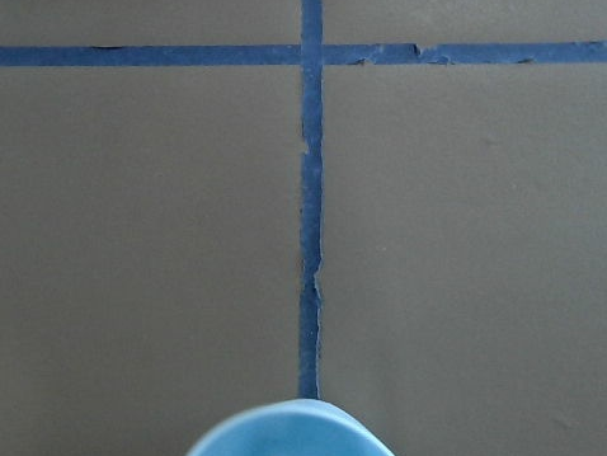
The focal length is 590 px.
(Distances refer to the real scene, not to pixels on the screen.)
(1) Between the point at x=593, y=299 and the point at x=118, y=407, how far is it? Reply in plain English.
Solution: From the point at x=118, y=407 to the point at x=593, y=299 it is 21.1 cm.
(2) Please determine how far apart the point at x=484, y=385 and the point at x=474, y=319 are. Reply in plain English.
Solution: The distance from the point at x=484, y=385 to the point at x=474, y=319 is 2.8 cm.
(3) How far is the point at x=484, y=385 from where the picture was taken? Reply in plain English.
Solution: The estimated depth of the point at x=484, y=385 from the camera is 25.6 cm.
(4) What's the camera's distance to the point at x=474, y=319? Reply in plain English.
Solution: The point at x=474, y=319 has a depth from the camera of 26.0 cm.
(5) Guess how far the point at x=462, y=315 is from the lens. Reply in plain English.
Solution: The camera's distance to the point at x=462, y=315 comes out to 26.0 cm.
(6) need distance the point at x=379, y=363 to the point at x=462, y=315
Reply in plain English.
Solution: The point at x=379, y=363 and the point at x=462, y=315 sit about 4.2 cm from each other.
